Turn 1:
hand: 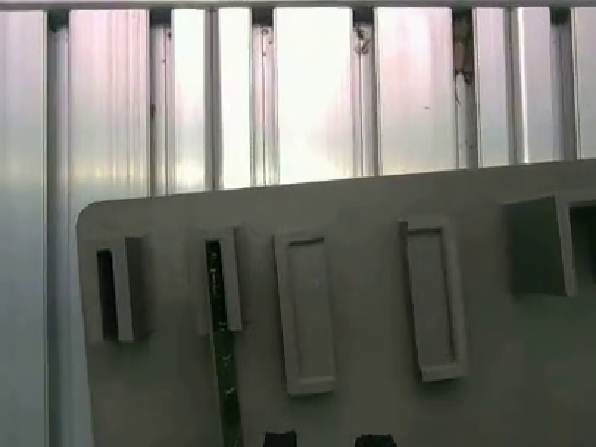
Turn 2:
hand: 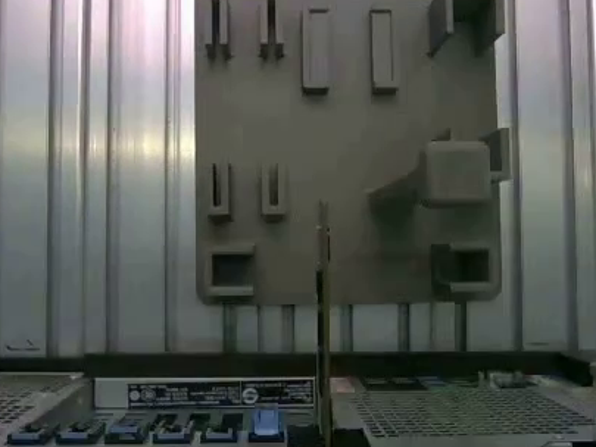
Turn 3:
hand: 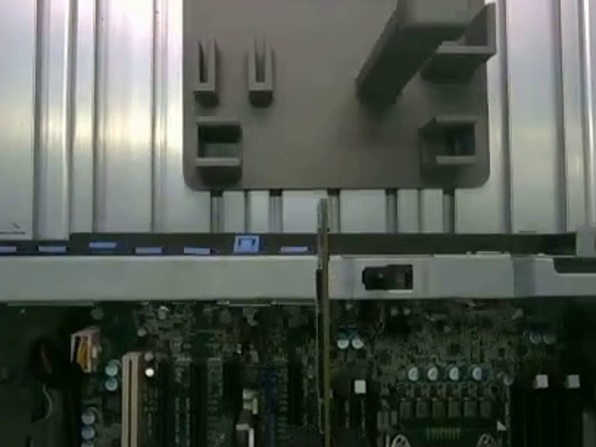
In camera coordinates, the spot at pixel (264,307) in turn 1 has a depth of 8 inches.
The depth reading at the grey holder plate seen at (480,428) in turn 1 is 8 inches.
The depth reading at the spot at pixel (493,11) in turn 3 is 14 inches.
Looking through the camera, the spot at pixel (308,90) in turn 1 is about 9 inches away.
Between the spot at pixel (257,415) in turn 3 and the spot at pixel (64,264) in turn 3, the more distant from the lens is the spot at pixel (257,415) in turn 3.
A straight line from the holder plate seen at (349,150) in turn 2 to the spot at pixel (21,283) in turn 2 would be 9 inches long.
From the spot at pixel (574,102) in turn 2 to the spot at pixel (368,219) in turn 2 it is 7 inches.
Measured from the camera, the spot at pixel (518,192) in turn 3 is 16 inches away.
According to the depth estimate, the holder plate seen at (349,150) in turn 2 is 16 inches from the camera.
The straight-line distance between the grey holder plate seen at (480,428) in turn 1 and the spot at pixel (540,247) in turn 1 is 3 inches.
